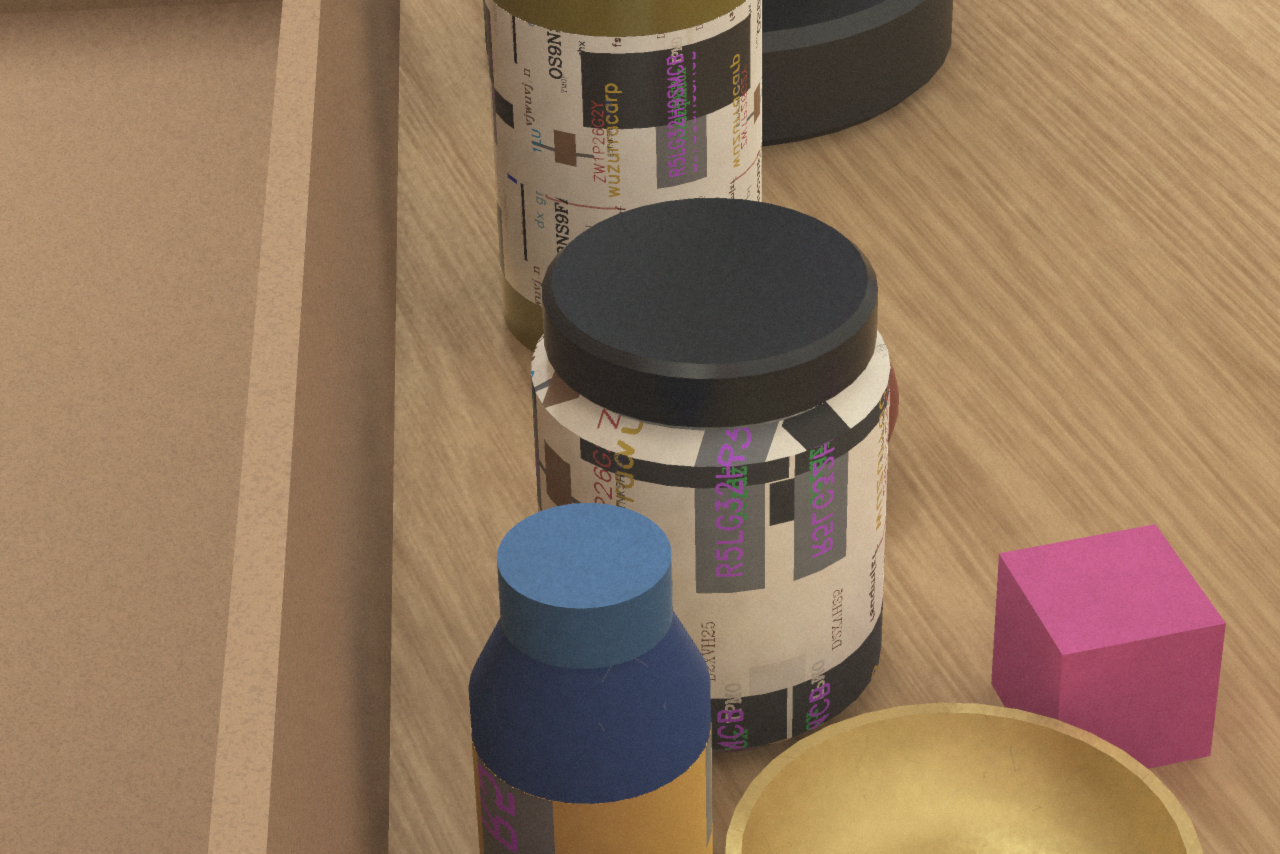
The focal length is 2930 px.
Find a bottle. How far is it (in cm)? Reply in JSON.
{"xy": [590, 695], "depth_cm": 49.8}
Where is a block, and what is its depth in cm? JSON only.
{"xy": [1111, 643], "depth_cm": 57.1}
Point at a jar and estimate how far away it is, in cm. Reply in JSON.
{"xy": [731, 439], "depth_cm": 55.2}
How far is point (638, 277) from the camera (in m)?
0.570
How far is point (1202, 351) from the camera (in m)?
0.718
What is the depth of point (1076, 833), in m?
0.565
